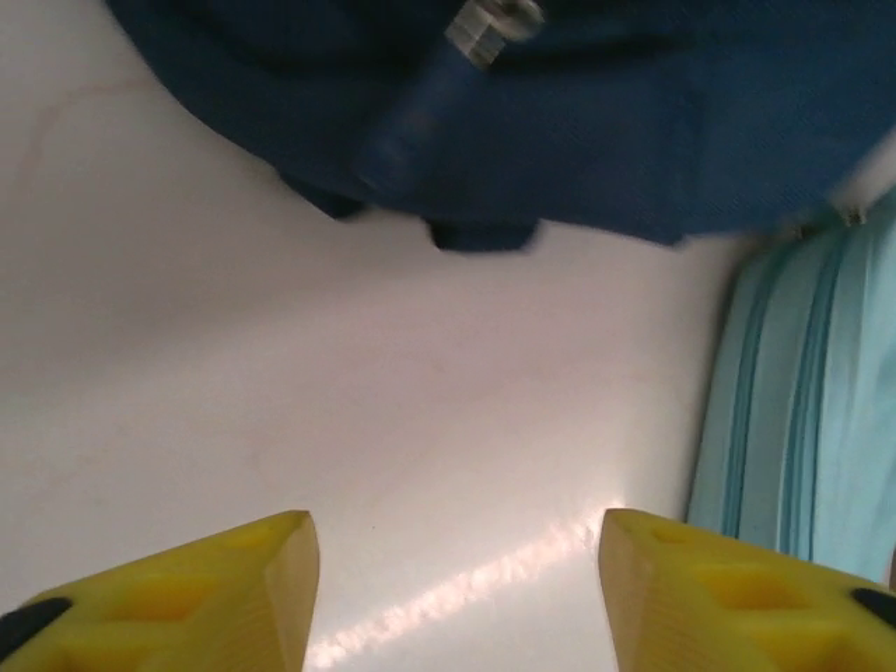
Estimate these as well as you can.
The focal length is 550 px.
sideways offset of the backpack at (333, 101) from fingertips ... Left: 3.0 cm
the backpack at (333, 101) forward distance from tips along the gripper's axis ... 7.2 cm
